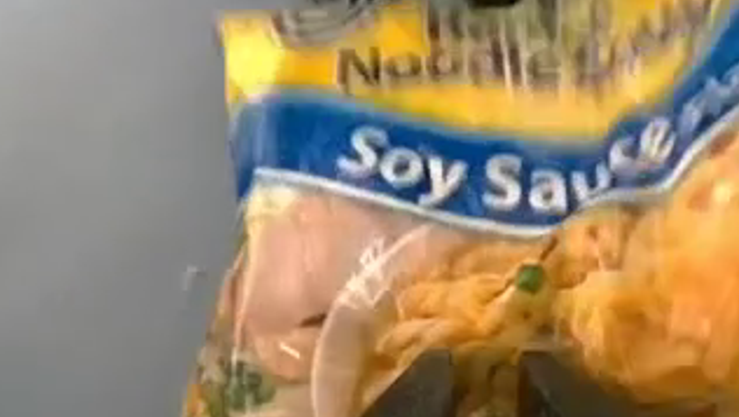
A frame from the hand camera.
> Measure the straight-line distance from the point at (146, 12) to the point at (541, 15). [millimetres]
Roughly 198 mm in a straight line.
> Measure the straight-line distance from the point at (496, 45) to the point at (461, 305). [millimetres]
Roughly 51 mm in a straight line.
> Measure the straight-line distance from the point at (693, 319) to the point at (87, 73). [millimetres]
Roughly 241 mm in a straight line.
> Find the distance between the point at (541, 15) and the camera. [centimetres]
The depth is 13.6 cm.
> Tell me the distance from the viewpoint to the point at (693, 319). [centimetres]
The point at (693, 319) sits about 9.7 cm away.
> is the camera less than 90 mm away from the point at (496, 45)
no
